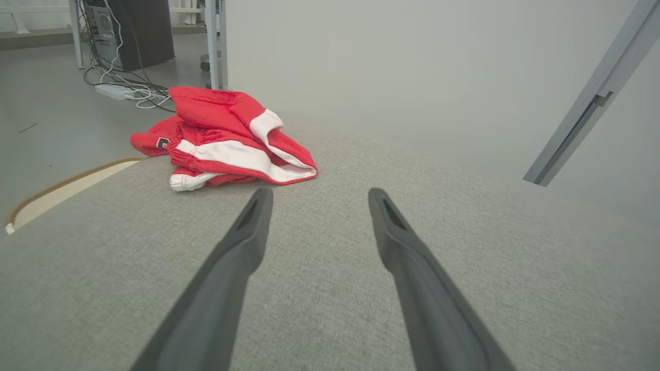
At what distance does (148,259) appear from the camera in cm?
19.3

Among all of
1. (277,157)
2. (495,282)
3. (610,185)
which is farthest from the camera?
(610,185)

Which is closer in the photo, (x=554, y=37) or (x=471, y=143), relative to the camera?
(x=554, y=37)

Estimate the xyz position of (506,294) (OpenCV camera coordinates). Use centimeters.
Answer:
(14.4, 9.9, 20.5)

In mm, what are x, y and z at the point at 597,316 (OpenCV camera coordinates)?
(223, 119, 198)

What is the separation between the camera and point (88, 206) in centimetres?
23.1

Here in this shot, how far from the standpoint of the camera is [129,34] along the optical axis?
5.020ft

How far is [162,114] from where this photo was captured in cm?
140.3

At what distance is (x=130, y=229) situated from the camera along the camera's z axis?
214 mm

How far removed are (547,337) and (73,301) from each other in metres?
0.34

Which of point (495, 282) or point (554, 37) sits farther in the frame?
point (554, 37)

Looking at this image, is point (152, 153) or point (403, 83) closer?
point (152, 153)

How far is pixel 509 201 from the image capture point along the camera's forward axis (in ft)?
1.07

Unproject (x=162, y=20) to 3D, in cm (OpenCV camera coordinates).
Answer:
(-116.9, -107.1, 168.0)

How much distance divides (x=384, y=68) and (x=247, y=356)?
27.49 inches

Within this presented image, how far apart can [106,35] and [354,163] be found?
2.01 m

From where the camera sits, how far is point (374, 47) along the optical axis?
671mm

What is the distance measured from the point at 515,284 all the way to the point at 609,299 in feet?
0.31

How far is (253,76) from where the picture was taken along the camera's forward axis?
2.844 feet

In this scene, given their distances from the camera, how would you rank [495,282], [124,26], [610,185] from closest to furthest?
[495,282] < [610,185] < [124,26]

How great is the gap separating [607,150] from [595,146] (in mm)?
28

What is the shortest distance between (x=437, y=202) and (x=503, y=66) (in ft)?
1.61

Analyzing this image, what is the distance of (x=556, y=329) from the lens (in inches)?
7.31
